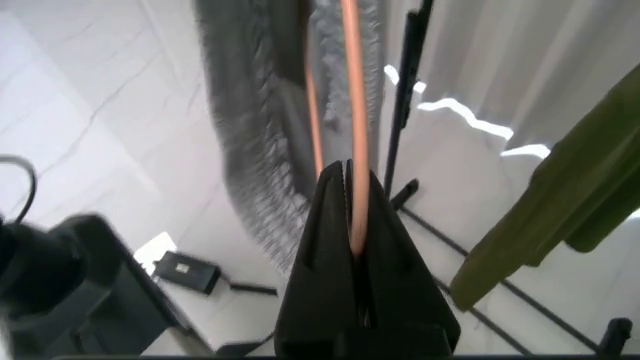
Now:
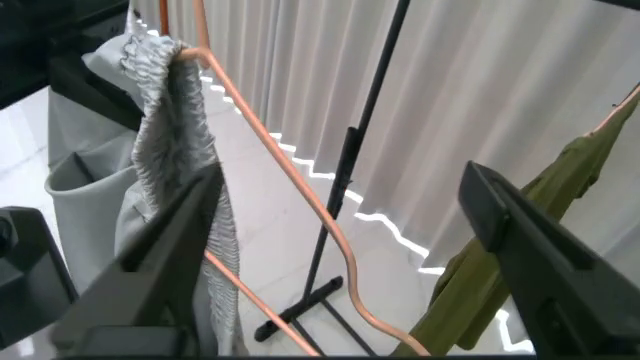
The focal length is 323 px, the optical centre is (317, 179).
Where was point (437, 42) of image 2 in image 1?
out of view
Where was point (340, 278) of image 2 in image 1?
[415, 181]
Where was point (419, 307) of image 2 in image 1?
[506, 196]
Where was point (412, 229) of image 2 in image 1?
[489, 109]
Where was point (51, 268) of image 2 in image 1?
[128, 282]
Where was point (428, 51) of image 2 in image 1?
out of view
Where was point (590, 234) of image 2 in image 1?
out of view
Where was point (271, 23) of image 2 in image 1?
out of view
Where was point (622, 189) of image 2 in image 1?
out of view
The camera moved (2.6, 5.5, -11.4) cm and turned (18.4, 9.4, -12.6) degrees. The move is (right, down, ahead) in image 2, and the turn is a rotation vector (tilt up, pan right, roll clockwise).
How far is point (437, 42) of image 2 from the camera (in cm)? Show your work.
Same point in image 1: out of view, so can't triangulate
Estimated depth ≈ 121.3 cm
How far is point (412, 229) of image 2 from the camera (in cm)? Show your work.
Same point in image 1: (489, 109)
Lens distortion: small
Corrected for the turn = (489, 109) rotated by (-18.4, -9.4, 12.6) degrees = (425, 245)
Shift in y = 245 - 229 = 16 px
Pixels from centre = 245 - 179 = 66 px
Depth = (focal length * move down - pixels from centre * move ahead) / shift = (323 * 5.5 - 66 * (-11.4)) / 16 = (1776.5 - (-752.4)) / 16 = 2528.9 / 16 = 158.1 cm
